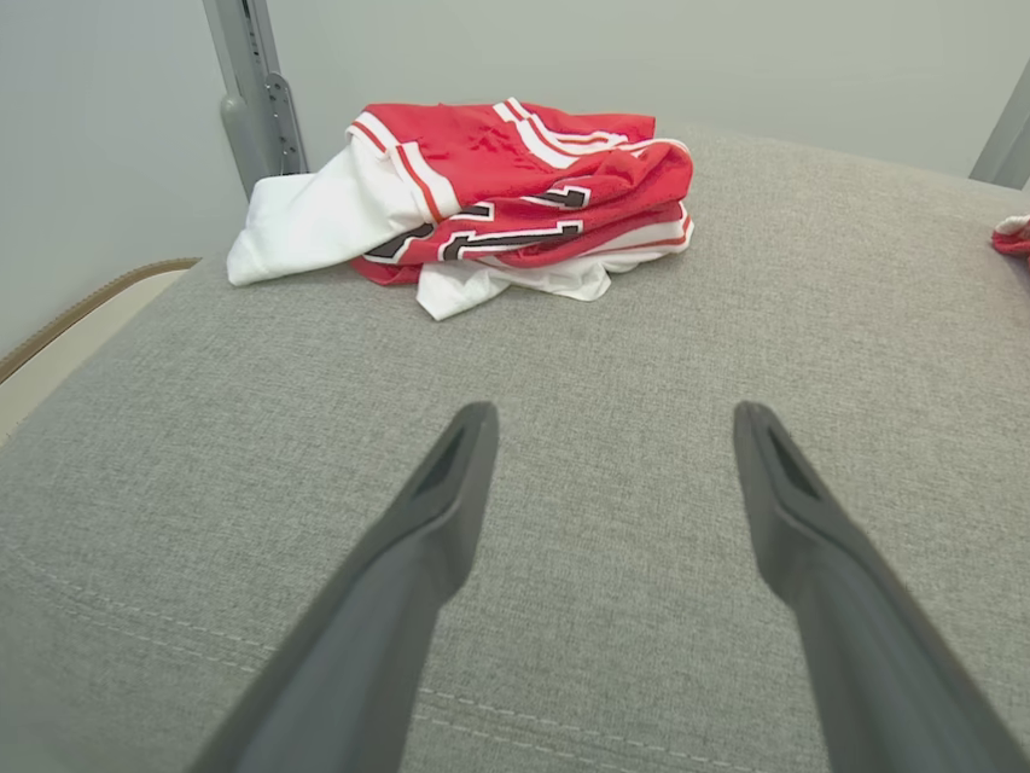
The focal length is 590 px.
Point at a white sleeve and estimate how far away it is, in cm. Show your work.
Location: (325, 213)
Endpoints: (229, 252), (404, 177)
Span in pixels = √((404 − 229)² + (252 − 177)²) = 190 px
Real span ≈ 9.4 cm
Distance from the camera = focal length × real span ÷ span in pixels = 590 × 9.4 ÷ 190 = 29.2 cm
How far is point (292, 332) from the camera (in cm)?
25.8
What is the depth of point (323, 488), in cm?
21.1
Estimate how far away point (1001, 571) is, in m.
0.208
